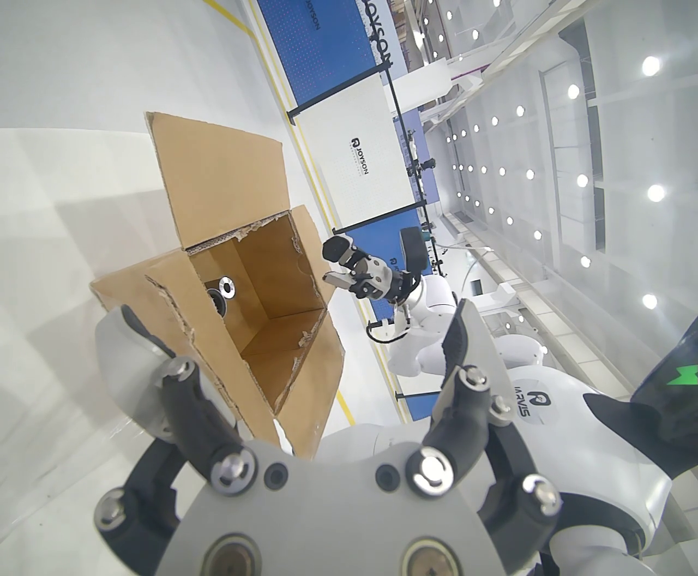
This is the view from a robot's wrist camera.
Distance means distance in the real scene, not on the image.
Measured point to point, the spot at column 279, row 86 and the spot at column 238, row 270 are 307cm apart.
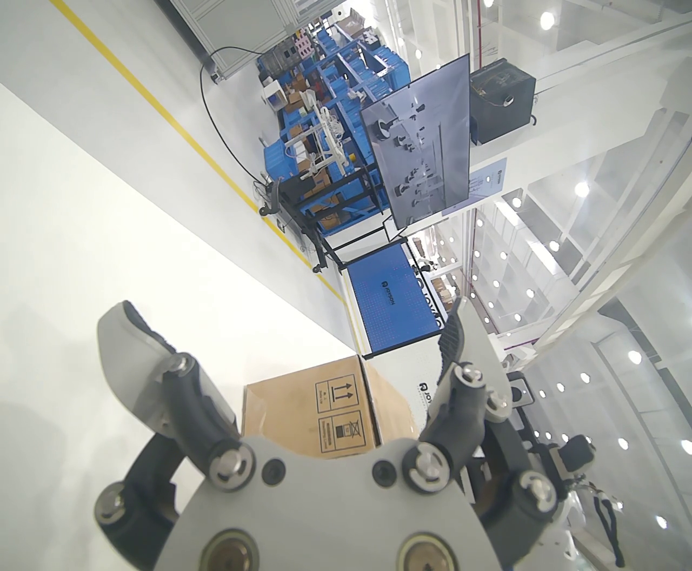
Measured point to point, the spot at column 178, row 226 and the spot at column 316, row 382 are 26cm apart.
